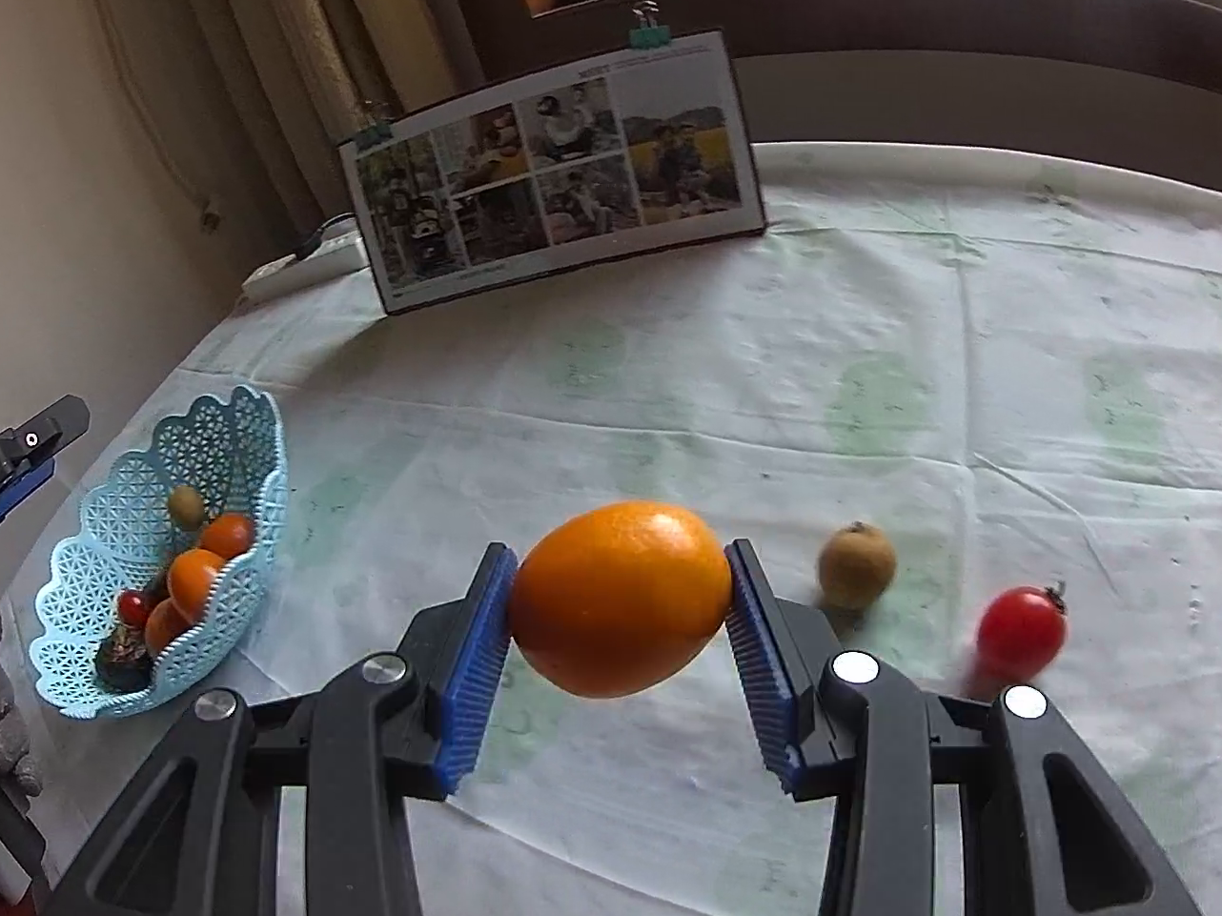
Turned a quarter turn counterclockwise, would the small brown round fruit near (854, 567) sit above the orange fruit near (621, 593) in the picture?

Yes

If the image's left-right axis were reversed, which side of the orange fruit near (621, 593) would the small brown round fruit near (854, 567) be on: left or right?

Left

To make 'the small brown round fruit near (854, 567) is ___ the camera than the orange fruit near (621, 593)' false, which would you put in the blank, farther from or closer to?

Closer to

